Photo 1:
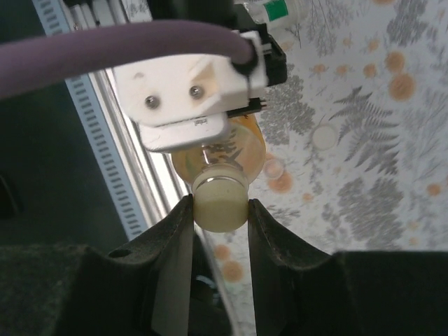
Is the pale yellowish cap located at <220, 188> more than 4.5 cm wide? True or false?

false

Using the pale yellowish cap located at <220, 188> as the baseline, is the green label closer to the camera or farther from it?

farther

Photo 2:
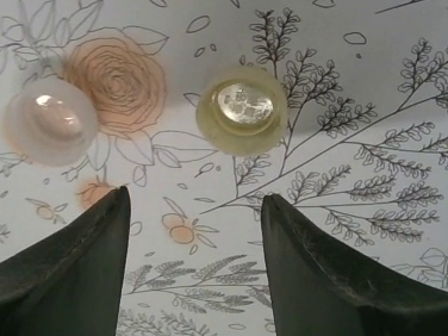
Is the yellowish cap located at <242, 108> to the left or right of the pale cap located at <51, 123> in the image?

right

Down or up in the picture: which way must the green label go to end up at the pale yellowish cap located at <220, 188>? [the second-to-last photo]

down

